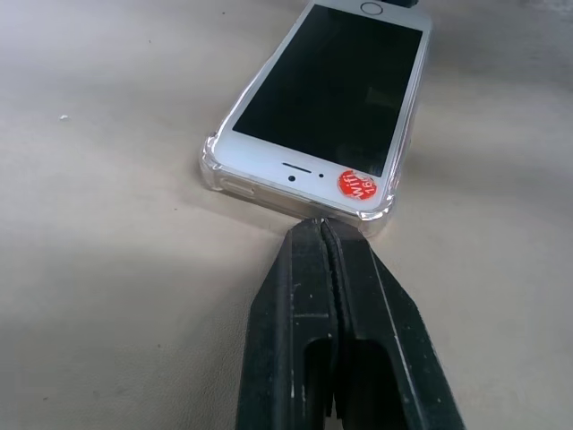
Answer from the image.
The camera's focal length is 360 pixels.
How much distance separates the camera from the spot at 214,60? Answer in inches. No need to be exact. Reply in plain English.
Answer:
Its depth is about 6 inches.
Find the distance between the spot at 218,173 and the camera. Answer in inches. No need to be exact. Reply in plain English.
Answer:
It's about 4 inches away.
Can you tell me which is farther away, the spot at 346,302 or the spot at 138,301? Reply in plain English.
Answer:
It would be the spot at 138,301.
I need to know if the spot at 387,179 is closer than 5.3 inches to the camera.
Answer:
yep
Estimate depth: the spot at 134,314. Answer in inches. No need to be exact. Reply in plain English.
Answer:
Close to 3 inches.
